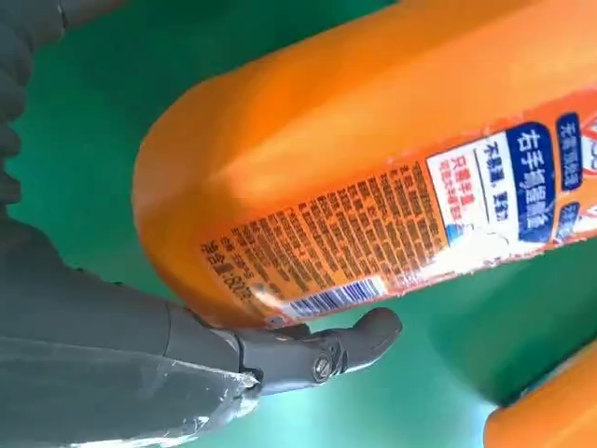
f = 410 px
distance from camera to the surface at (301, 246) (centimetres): 10.5
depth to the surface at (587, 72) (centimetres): 8.0
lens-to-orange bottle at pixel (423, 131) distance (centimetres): 8.8
